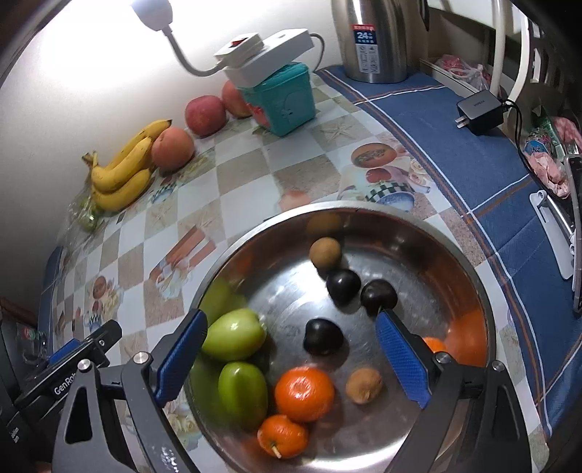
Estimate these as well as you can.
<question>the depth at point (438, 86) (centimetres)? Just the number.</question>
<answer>25.4</answer>
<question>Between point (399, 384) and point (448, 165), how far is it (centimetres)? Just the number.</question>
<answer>22.4</answer>
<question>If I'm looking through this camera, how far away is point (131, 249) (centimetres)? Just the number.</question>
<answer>26.9</answer>
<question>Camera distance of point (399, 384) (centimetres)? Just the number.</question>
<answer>12.9</answer>
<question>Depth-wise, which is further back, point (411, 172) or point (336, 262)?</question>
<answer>point (411, 172)</answer>
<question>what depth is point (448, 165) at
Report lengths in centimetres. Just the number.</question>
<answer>18.9</answer>
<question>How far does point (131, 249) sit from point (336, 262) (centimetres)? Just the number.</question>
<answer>28.7</answer>
